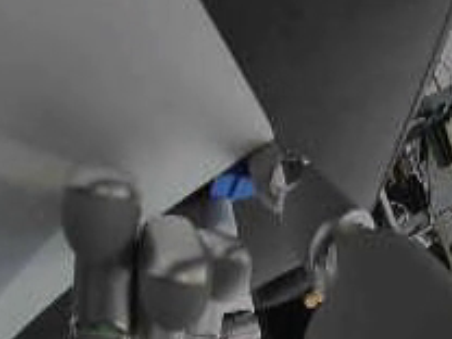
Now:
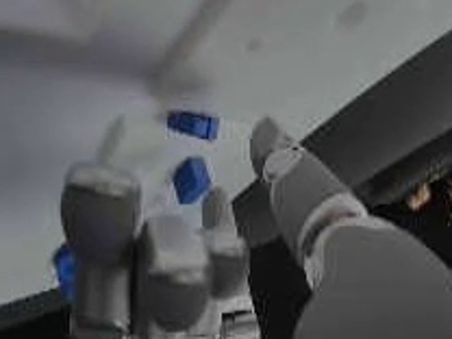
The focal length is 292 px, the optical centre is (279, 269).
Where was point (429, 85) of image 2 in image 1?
[251, 230]
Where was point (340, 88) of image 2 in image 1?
[27, 276]
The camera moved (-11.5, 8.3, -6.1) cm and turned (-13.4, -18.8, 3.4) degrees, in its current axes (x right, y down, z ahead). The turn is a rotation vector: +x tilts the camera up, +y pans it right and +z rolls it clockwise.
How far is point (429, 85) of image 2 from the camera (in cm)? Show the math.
In image 1: (251, 230)
Lens distortion: too large to triangulate
Depth by eye ~ 26.9 cm
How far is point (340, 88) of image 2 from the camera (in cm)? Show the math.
In image 1: (27, 276)
Lens distortion: too large to triangulate
Depth by eye ~ 18.8 cm
